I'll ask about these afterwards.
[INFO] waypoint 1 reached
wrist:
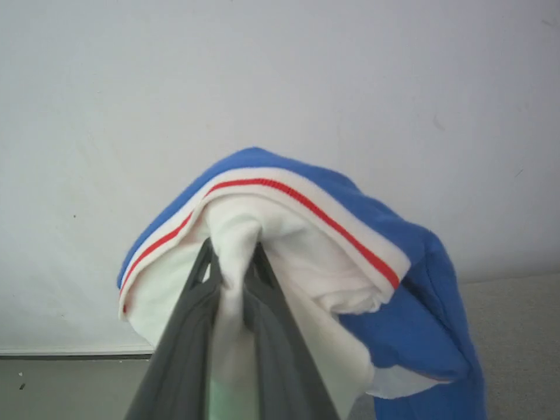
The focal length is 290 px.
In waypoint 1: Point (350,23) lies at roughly 0.322 metres from the camera.
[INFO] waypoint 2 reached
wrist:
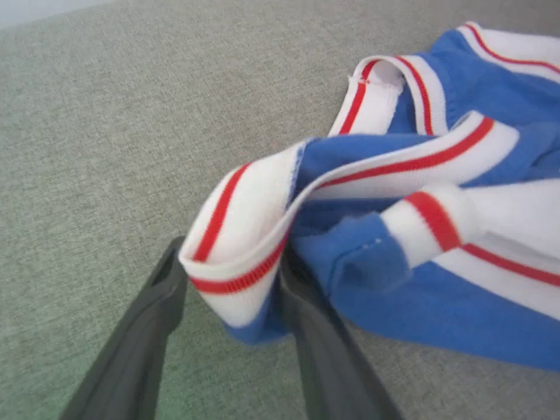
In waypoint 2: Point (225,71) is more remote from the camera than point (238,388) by 0.062 metres.
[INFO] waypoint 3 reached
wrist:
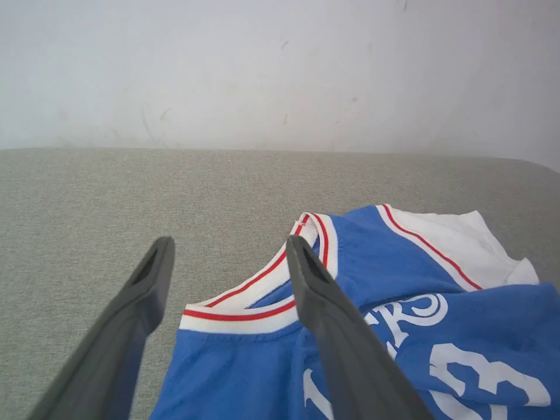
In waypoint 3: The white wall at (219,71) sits 0.464 metres from the camera.
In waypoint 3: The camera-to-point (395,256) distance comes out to 0.306 metres.
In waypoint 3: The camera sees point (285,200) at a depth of 0.357 metres.
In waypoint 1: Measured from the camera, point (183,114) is 0.402 metres away.
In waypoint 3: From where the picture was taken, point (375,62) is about 0.509 metres away.
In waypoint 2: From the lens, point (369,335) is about 0.118 metres away.
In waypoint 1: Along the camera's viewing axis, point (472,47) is 0.331 metres out.
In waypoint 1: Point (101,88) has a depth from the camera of 0.380 metres.
